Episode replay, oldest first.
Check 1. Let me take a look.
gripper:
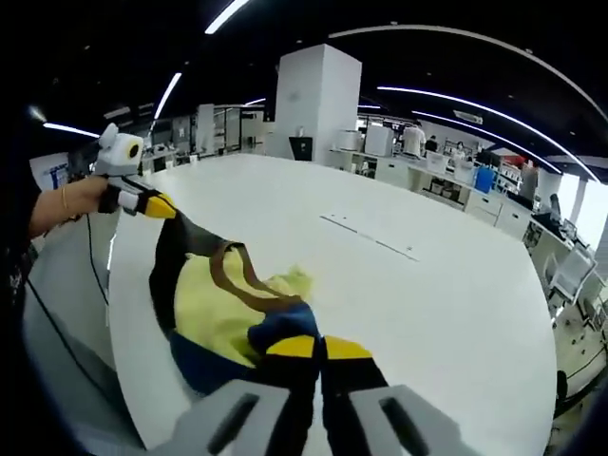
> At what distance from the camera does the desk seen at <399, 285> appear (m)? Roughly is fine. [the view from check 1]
Approximately 0.3 m.
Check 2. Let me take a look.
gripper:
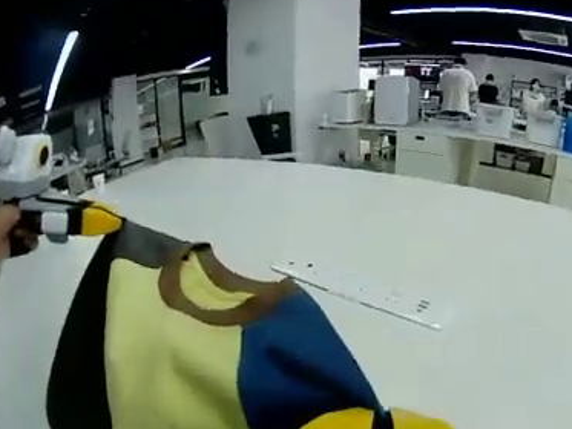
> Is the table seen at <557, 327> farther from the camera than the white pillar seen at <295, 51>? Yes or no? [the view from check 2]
No.
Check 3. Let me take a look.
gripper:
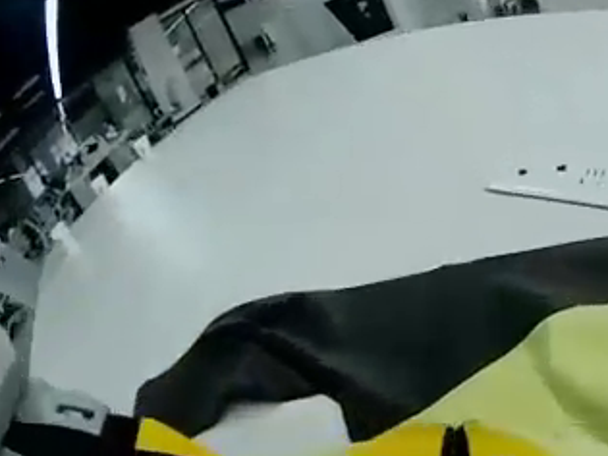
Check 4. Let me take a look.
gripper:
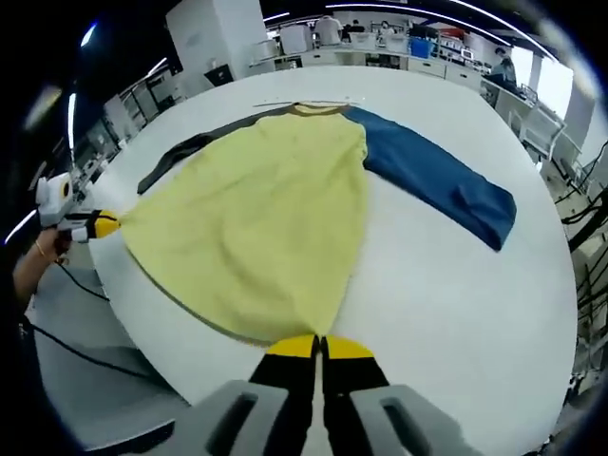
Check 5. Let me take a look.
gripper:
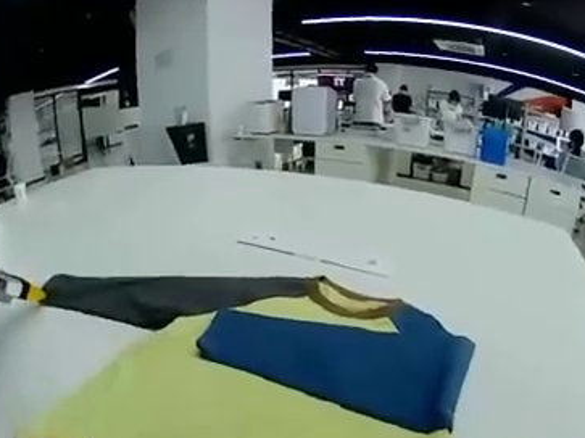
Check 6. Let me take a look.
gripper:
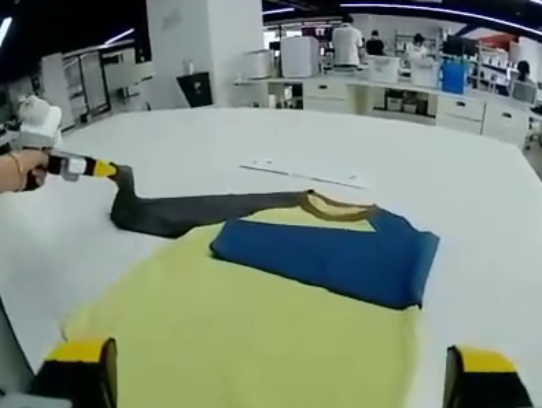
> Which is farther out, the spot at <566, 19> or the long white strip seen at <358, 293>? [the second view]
the spot at <566, 19>
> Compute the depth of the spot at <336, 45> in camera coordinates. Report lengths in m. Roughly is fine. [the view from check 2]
Maybe 2.8 m.
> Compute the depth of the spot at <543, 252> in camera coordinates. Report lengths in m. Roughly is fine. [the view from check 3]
Approximately 0.2 m.
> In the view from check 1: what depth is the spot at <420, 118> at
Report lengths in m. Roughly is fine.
Around 4.9 m.
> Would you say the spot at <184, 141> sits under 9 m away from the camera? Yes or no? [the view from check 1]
Yes.
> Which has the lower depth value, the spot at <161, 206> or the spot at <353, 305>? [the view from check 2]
The spot at <353, 305> is the nearer one.
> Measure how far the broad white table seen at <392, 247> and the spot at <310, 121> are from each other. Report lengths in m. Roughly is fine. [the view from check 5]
Looks like 2.1 m.
